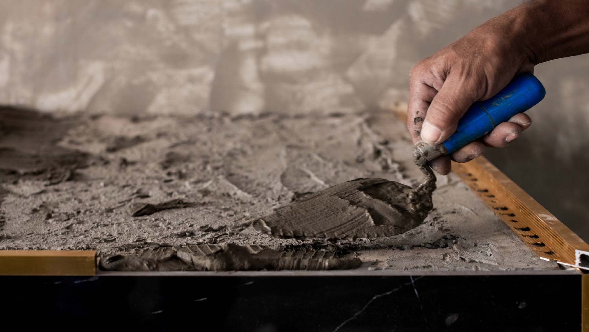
Which is of larger size, the blue trowel handle at (490, 114) or the trowel at (394, 196)?
=> trowel
The trowel at (394, 196) — depth? Use mm. Digits only.
=> 750
What's the range from the camera to the blue trowel handle at (490, 114)? Use mm. Digits only.
=> 699
Next, the distance between the blue trowel handle at (490, 114) and the trowel at (394, 196). Use mm. Digits only.
=> 121
